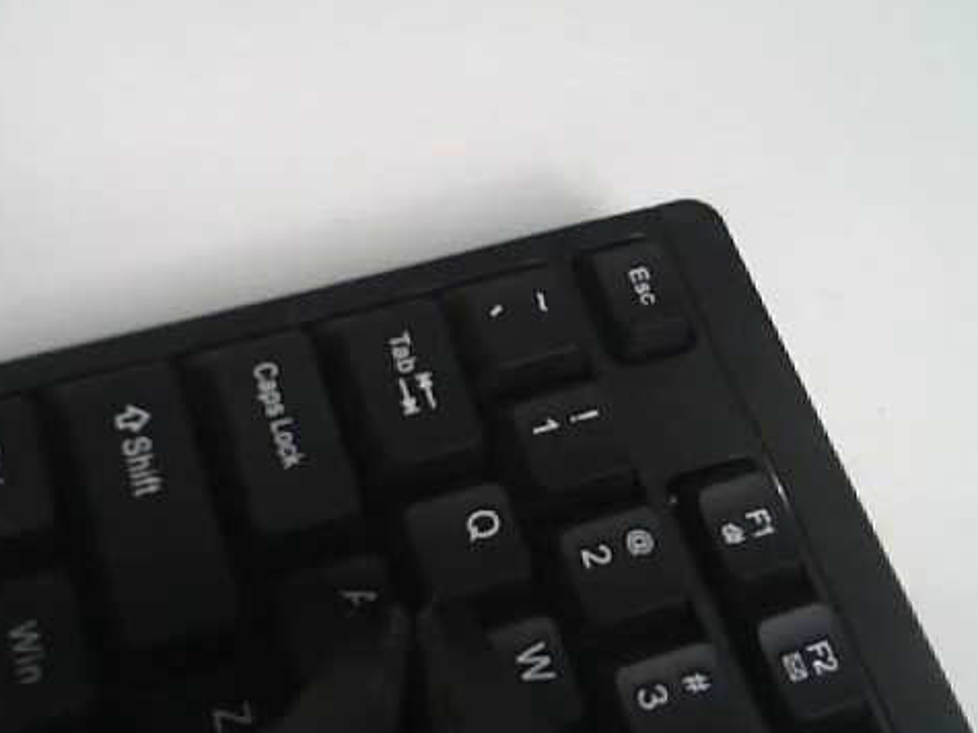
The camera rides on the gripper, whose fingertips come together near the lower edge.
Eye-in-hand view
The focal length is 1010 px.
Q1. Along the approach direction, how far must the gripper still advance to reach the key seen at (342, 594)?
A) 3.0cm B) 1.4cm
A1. B) 1.4cm

